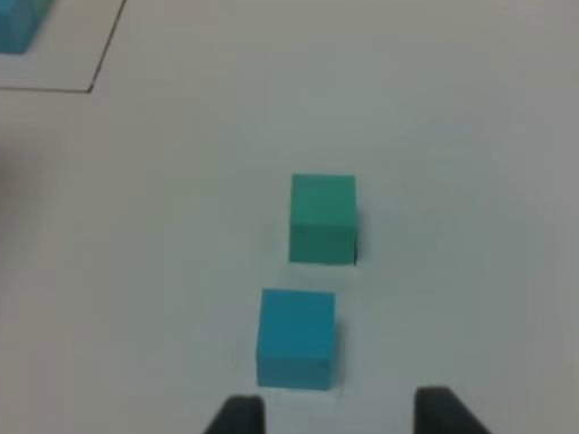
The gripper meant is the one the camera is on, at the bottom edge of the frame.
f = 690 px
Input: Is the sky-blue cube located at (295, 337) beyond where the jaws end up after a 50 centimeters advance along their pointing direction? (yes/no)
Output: No.
